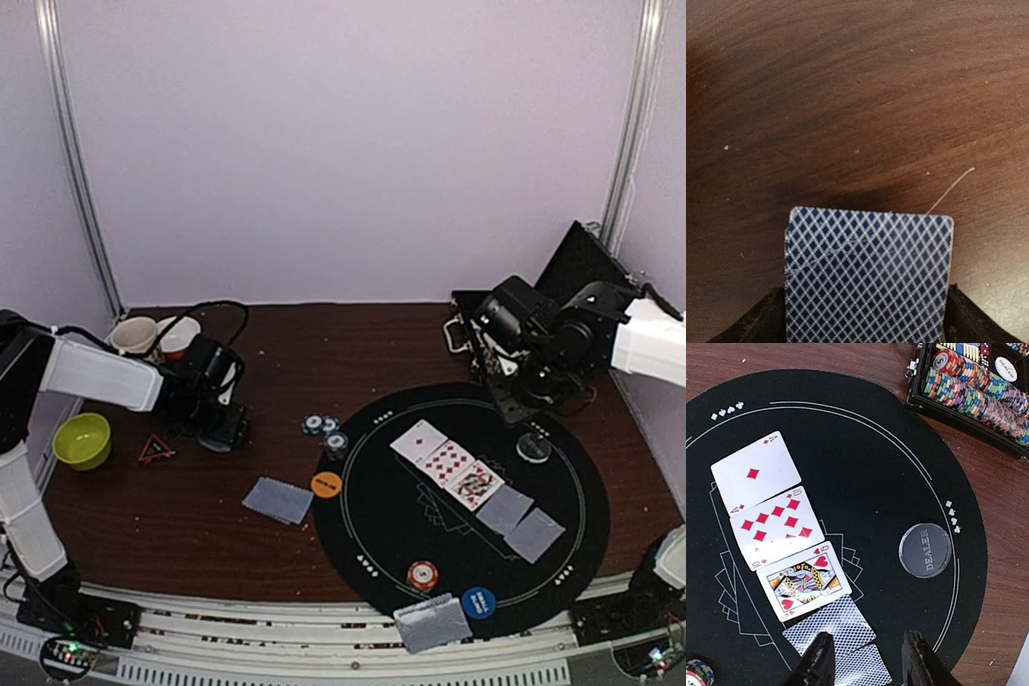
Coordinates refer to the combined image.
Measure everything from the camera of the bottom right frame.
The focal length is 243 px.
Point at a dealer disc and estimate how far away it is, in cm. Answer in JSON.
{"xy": [925, 550], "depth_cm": 25.8}
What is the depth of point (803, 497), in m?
0.239
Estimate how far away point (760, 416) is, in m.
0.233
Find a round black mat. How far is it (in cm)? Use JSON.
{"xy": [869, 450], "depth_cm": 25.5}
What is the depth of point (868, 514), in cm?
25.3
